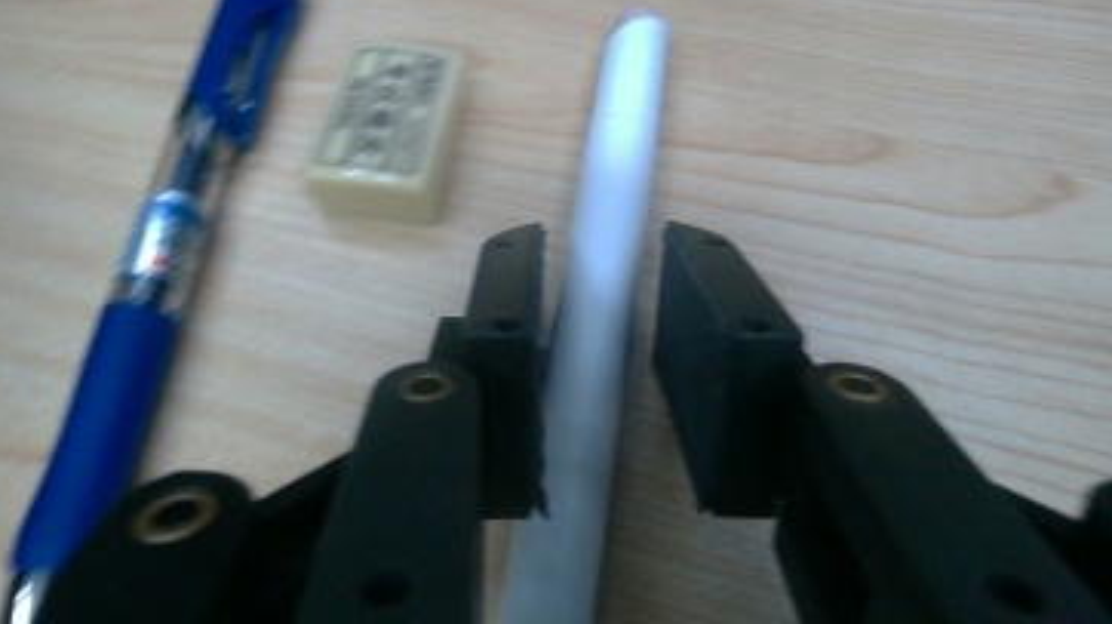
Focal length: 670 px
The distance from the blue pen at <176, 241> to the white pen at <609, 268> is three inches.
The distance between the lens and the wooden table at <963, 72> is five inches.
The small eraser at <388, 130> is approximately one inch in width.
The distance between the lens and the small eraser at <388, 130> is five inches.
